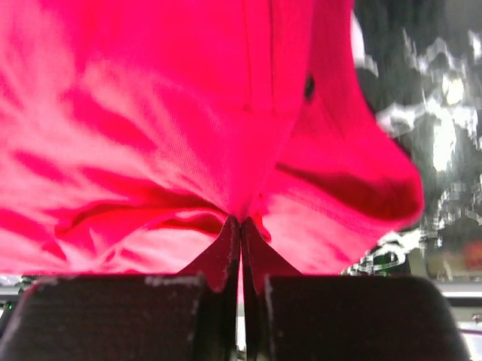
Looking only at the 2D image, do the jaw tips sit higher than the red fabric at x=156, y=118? no
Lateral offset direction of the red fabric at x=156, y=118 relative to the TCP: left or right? left
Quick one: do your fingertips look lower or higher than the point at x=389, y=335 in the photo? higher
